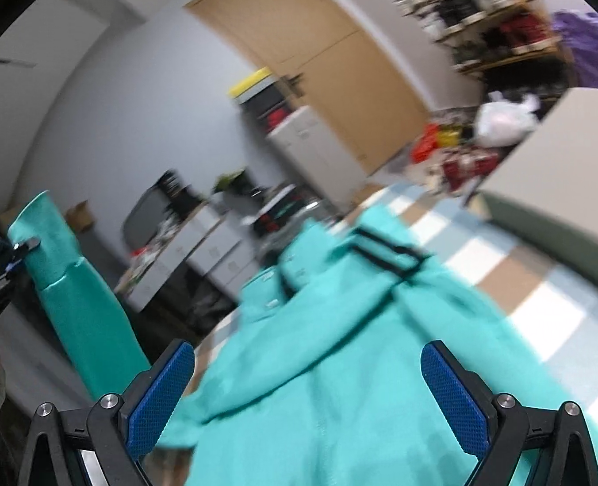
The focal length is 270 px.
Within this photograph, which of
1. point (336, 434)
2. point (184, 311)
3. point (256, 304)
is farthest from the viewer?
point (184, 311)

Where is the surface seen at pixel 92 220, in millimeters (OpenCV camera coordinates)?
(-1582, -202, 1647)

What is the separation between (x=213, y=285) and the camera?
5.483ft

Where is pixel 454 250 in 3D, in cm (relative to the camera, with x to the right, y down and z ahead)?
(17.7, 0.6, 27.7)

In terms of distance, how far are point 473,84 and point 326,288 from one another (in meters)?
1.619

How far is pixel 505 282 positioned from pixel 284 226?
1073 mm

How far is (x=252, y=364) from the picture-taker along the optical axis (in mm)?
355

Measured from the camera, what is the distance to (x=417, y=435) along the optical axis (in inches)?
5.77

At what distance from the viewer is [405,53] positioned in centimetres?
149.0

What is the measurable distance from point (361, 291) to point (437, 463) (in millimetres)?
204

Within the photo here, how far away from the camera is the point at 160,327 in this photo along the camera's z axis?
5.293 feet

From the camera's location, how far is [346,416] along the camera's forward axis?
200 mm

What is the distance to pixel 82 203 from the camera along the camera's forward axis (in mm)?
1572

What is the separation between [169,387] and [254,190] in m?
1.592

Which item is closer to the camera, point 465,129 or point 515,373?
point 515,373

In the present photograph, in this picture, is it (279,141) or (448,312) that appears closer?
(448,312)

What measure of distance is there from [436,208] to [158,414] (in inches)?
15.69

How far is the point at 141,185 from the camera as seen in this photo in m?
1.646

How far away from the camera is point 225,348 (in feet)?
1.462

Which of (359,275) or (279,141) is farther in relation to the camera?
(279,141)

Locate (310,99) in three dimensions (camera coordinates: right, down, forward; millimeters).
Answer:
(71, -958, 1649)

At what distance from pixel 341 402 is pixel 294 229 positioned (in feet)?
3.390

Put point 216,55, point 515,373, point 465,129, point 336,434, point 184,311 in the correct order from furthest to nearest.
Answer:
point 184,311
point 216,55
point 465,129
point 336,434
point 515,373
